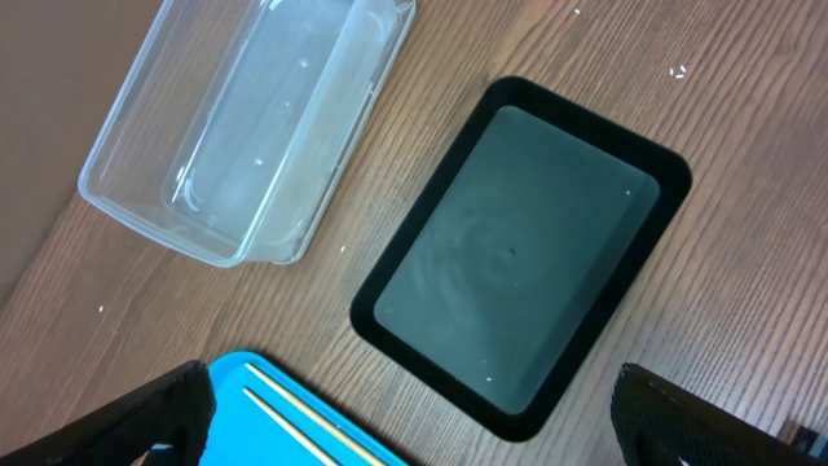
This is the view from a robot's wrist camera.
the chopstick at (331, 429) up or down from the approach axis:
down
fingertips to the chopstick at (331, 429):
342 mm
